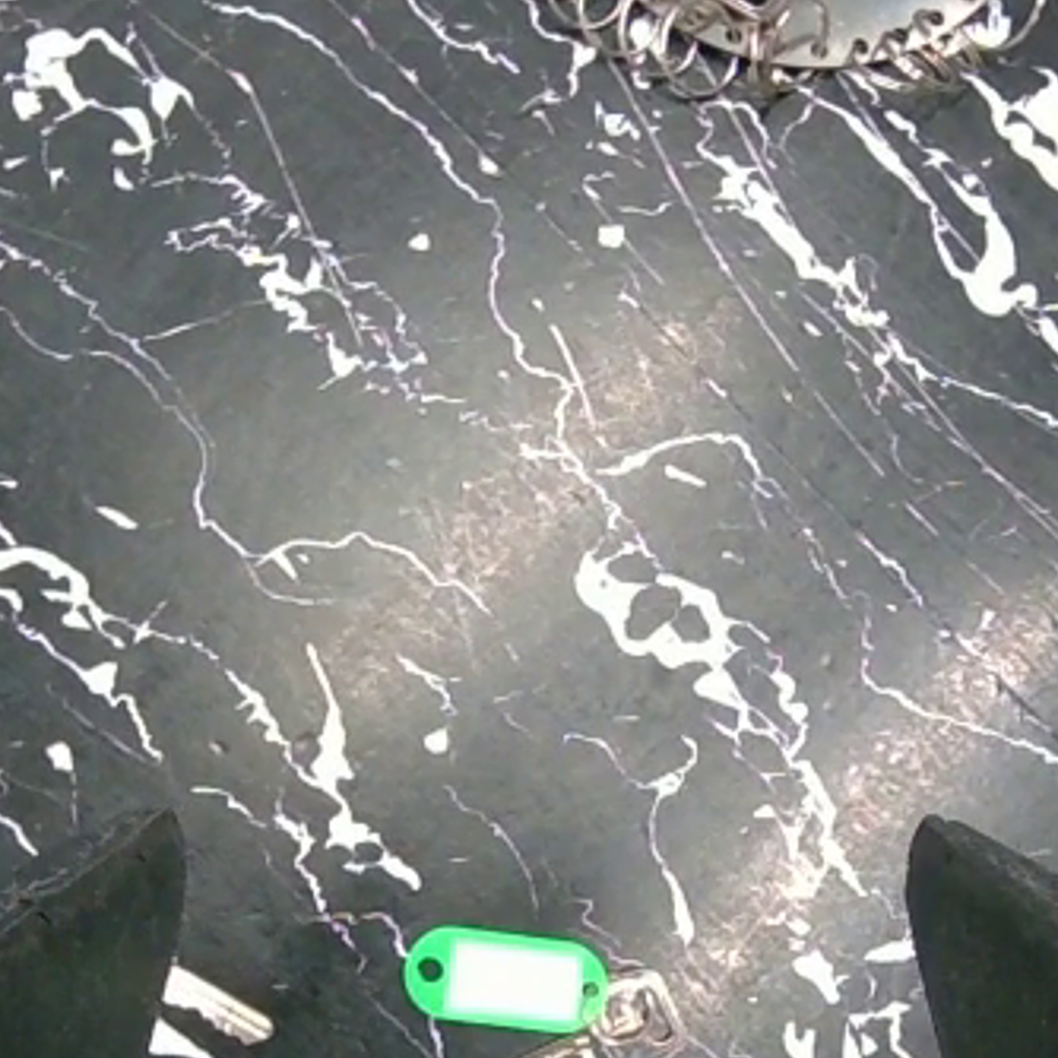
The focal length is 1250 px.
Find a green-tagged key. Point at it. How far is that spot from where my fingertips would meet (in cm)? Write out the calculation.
Where the fingertips would meet: pixel (543, 846), depth ~ 14.9 cm
Green-tagged key: pixel (524, 983), depth ~ 29.9 cm
Ahead = object depth - fingertip depth = 29.9 - 14.9 = 15.0 cm
Right of the fingertips ~ -0.7 cm
Down from the fingertips ~ 5.1 cm
Total distance = sqrt(ahead**2 + right**2 + down**2) = sqrt(15.0**2 + (-0.7)**2 + 5.1**2) = 15.9 cm
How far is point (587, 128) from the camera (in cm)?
32.0
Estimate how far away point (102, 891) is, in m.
0.12
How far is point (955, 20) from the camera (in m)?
0.33
